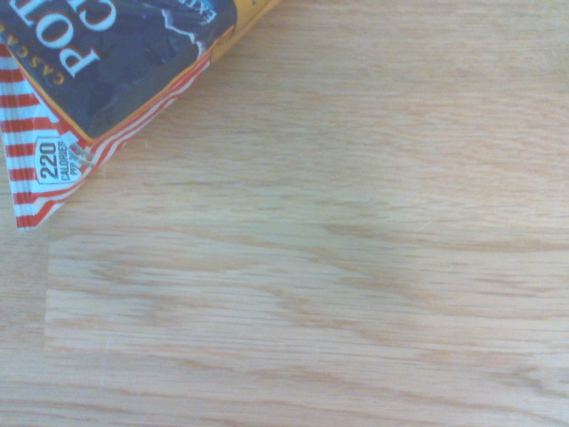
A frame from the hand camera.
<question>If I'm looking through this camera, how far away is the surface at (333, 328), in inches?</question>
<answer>8.2</answer>
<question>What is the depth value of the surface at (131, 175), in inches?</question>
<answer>8.3</answer>
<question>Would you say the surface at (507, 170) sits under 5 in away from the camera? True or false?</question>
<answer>false</answer>
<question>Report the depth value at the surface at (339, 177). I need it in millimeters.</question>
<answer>211</answer>
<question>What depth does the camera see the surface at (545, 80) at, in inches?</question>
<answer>8.4</answer>
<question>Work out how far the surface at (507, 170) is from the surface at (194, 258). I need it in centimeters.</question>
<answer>12.7</answer>
